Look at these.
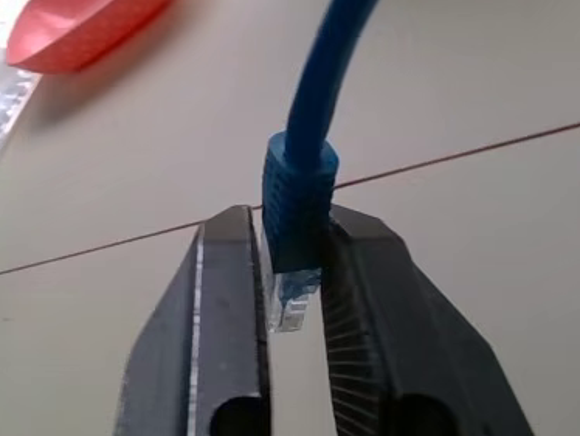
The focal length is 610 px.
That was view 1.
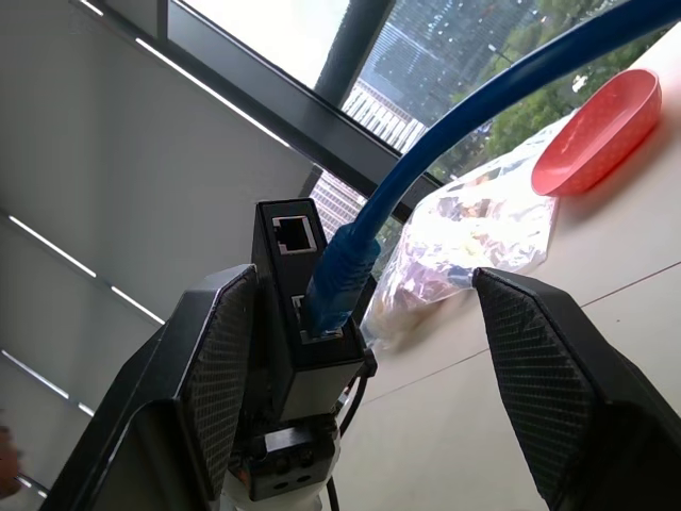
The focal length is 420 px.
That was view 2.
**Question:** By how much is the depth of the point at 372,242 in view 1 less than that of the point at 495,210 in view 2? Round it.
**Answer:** 46 cm

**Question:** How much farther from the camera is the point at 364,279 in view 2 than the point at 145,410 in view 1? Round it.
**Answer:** 3 cm

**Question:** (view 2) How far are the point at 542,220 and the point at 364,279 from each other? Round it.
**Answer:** 44 cm

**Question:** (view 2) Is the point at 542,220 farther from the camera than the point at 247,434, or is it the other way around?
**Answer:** The point at 542,220

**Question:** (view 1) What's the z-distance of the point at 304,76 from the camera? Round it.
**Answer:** 7 cm

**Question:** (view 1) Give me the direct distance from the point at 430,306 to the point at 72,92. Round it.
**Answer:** 39 cm

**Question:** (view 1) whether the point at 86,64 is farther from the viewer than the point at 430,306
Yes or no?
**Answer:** Yes

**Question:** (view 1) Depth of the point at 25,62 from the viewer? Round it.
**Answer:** 42 cm

